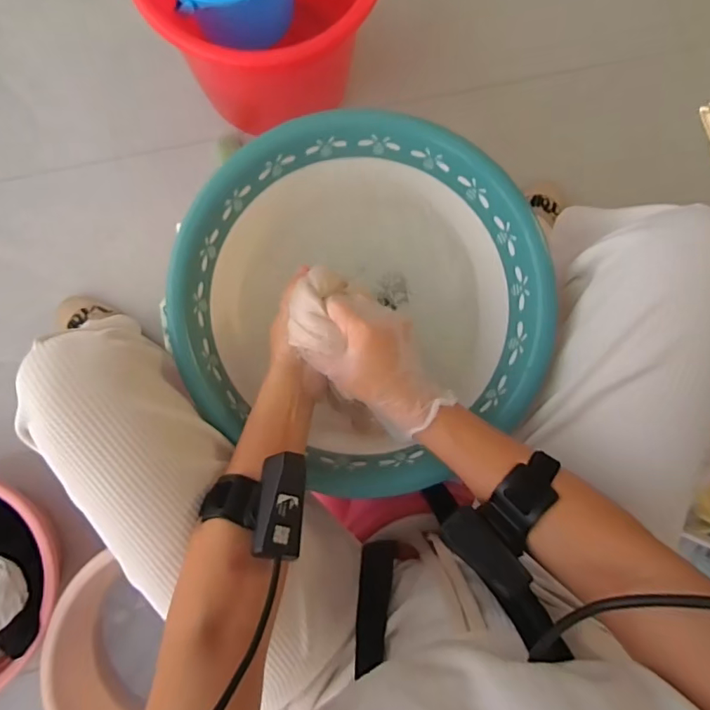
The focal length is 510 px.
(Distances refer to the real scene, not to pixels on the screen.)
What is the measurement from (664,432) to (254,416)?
349 mm

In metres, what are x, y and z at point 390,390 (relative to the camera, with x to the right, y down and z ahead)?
(0.029, 0.027, 0.440)

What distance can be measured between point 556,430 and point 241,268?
37.2 cm

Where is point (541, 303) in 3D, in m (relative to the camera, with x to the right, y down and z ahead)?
(0.182, -0.054, 0.503)

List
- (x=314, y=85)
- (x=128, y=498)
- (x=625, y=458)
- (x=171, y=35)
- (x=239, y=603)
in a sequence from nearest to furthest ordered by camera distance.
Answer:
1. (x=239, y=603)
2. (x=128, y=498)
3. (x=625, y=458)
4. (x=171, y=35)
5. (x=314, y=85)

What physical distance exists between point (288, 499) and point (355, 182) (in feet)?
1.262

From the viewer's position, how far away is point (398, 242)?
2.053 ft

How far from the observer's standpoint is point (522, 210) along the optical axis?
0.498 metres

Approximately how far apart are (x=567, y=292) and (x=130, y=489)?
1.515 ft

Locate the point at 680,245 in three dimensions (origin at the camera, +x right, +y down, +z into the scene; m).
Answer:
(0.266, -0.093, 0.421)

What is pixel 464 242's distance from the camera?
1.931ft

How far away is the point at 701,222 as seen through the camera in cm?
42.0

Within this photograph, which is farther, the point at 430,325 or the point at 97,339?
the point at 430,325

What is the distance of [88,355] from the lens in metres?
0.405

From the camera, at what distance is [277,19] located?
66.3 centimetres

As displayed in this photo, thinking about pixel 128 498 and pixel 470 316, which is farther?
pixel 470 316

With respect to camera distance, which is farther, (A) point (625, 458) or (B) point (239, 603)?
(A) point (625, 458)

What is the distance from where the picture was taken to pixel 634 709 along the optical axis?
26.7 cm

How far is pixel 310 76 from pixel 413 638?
2.522 ft

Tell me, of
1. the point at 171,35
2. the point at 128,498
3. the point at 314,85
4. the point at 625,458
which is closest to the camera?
the point at 128,498

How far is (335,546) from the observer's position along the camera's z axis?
1.614 ft

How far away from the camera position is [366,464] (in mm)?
508

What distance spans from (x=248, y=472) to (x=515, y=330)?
0.986 ft
